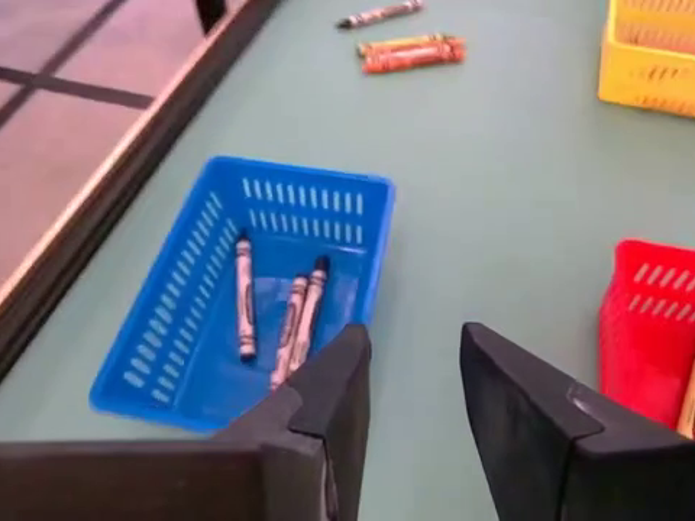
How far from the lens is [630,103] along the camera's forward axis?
0.378 metres

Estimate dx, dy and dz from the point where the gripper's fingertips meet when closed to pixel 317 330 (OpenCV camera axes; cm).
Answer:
(-3.4, 2.3, 18.0)

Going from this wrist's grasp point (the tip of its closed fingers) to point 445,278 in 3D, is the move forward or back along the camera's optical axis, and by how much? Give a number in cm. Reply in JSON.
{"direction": "forward", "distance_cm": 19.7}

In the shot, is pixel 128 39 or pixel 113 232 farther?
pixel 128 39

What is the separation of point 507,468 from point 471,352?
24mm

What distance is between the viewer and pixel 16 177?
1.451 metres

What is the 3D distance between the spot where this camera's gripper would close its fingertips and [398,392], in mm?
169

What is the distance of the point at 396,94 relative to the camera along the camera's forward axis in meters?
0.403

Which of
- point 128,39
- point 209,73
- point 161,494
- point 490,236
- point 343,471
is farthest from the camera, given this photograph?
point 128,39

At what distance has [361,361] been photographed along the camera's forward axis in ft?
0.279

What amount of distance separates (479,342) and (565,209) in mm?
279

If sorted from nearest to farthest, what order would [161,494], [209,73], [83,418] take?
[161,494] → [83,418] → [209,73]

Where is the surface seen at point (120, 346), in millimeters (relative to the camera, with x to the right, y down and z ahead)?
(-107, 41, 226)

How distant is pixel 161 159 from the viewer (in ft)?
1.206

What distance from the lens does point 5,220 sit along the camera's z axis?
1362mm

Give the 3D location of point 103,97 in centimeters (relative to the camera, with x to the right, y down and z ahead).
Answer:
(-82.9, -55.5, 163.8)

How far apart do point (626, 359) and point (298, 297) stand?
0.184 m

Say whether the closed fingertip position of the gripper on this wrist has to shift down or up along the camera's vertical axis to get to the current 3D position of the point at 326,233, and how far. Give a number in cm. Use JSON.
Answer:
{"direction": "up", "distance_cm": 3.7}

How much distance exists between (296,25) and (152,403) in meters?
0.372

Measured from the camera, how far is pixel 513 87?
0.401m

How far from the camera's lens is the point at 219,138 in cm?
38.2

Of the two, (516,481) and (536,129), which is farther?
(536,129)

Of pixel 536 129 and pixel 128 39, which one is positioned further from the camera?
pixel 128 39

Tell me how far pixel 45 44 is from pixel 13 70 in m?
0.167

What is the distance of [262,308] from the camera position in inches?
11.70

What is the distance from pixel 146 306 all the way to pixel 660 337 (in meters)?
0.293

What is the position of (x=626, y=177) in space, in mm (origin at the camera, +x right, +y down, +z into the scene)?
(212, -63, 344)
